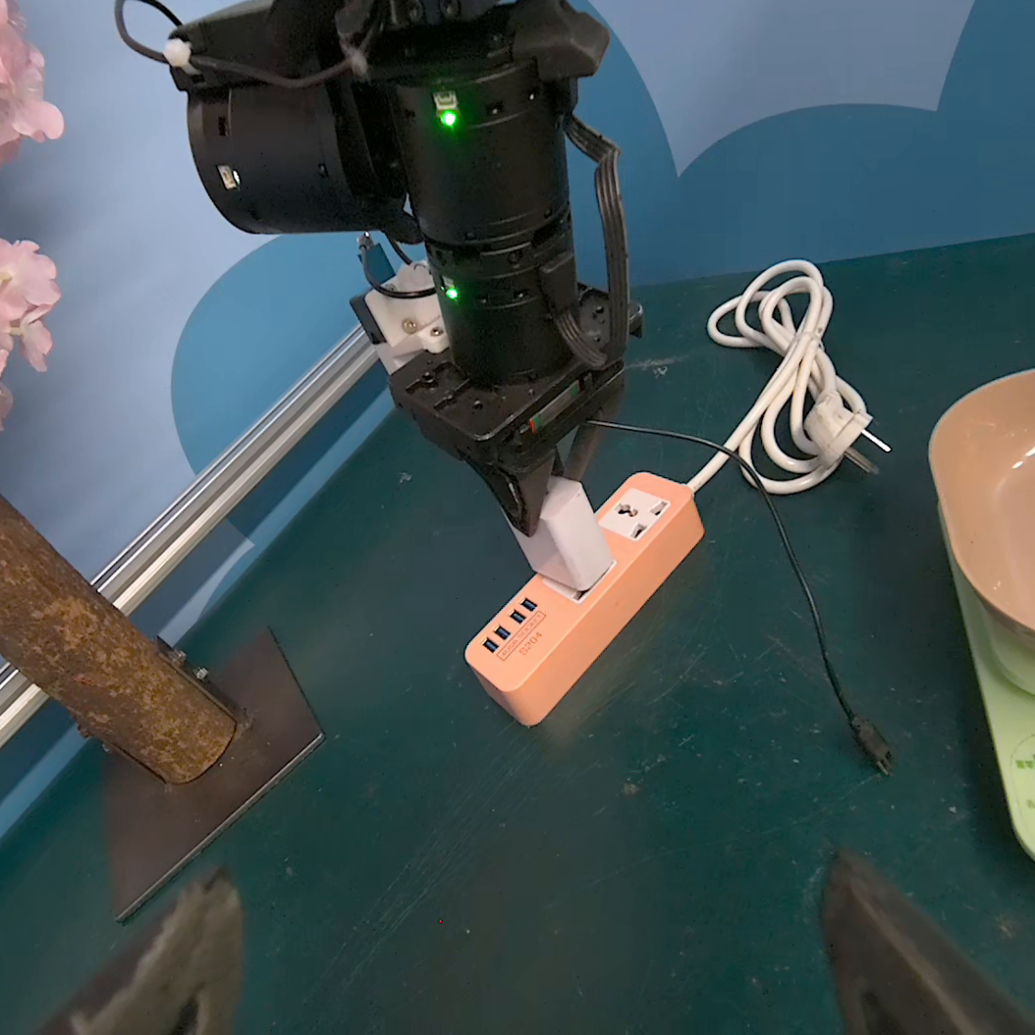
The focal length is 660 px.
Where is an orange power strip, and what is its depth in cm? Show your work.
Position in the image: (548, 635)
Opposite edges: (492, 695), (688, 487)
Apparent span = sqrt((688 - 492)**2 + (695 - 487)**2) = 286 px
Real span ~ 15.4 cm
Depth = focal length * real span / apparent span = 660 * 15.4 / 286 = 35.5 cm
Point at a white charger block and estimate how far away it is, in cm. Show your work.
Position in the image: (568, 550)
Opposite edges: (525, 555), (596, 519)
Apparent span = sqrt((596 - 525)**2 + (555 - 519)**2) = 80 px
Real span ~ 4.3 cm
Depth = focal length * real span / apparent span = 660 * 4.3 / 80 = 35.5 cm
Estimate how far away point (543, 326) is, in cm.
23.2
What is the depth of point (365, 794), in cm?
35.5
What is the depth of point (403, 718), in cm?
38.1
